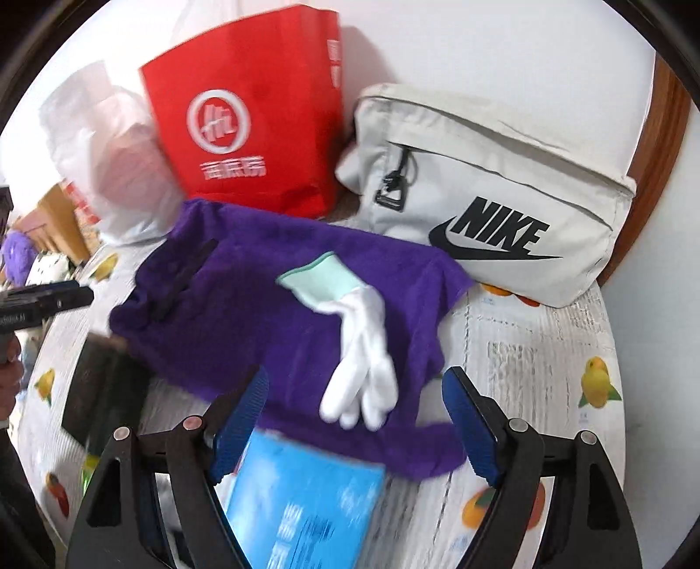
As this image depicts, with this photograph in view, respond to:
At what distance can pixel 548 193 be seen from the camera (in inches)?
7.56

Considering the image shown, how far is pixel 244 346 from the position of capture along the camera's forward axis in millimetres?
236

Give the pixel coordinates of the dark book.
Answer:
[105,389]

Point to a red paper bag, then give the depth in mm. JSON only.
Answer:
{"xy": [258, 123], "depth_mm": 228}

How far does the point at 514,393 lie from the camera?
0.207 metres

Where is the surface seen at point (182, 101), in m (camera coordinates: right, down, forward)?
(-0.201, -0.227, 0.200)

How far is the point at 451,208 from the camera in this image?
227 mm

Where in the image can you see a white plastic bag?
[118,162]

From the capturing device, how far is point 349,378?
185mm

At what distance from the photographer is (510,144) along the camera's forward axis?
0.187 m

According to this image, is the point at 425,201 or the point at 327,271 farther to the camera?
the point at 327,271

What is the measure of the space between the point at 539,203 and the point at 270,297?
0.283m

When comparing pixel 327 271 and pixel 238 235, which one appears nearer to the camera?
pixel 327 271

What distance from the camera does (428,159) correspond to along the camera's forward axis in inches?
8.49

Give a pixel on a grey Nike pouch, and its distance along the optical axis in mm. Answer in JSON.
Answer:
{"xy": [494, 193], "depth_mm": 207}

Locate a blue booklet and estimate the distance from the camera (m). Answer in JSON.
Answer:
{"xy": [306, 508], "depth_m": 0.116}

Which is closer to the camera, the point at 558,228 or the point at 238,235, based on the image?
the point at 558,228

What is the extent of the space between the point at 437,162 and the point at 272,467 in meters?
0.267

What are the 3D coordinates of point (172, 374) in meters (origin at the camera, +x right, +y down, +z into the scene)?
(-0.161, 0.067, 0.190)

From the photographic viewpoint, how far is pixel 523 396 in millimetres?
204

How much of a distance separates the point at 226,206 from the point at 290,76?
189mm

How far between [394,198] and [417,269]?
7.3 centimetres
